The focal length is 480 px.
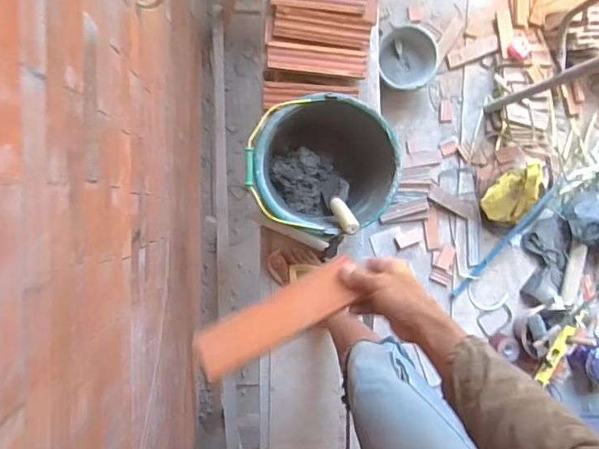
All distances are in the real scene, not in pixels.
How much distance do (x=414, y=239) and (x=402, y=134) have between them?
0.49m

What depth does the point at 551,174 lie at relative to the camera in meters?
2.24

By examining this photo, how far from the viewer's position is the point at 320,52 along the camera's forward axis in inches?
46.32

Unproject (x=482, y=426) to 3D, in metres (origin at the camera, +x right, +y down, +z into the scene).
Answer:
(0.169, 0.187, 0.440)

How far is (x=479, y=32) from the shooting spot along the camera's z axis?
223.5 centimetres

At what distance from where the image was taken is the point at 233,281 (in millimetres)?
2155

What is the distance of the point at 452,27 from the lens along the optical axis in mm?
2242

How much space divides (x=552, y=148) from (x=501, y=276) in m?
0.63

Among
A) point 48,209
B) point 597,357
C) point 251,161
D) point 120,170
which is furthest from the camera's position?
point 597,357

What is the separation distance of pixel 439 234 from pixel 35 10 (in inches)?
78.24

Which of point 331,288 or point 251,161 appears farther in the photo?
point 251,161

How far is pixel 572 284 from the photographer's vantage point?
2237 millimetres

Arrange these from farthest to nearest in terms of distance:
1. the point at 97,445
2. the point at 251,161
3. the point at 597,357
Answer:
the point at 597,357, the point at 251,161, the point at 97,445

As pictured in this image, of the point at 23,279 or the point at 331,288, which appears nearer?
the point at 23,279

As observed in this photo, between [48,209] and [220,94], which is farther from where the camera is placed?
[220,94]

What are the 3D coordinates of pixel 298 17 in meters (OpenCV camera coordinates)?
(-0.003, -0.488, 1.157)

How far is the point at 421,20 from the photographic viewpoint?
87.94 inches

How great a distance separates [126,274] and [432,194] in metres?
1.61

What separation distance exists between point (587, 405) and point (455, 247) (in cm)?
106.2

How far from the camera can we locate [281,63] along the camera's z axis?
1159 millimetres

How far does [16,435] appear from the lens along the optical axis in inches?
18.88

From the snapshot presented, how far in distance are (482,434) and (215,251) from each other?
4.061 ft

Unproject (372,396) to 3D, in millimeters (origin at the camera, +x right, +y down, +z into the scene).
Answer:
(117, 274, 756)
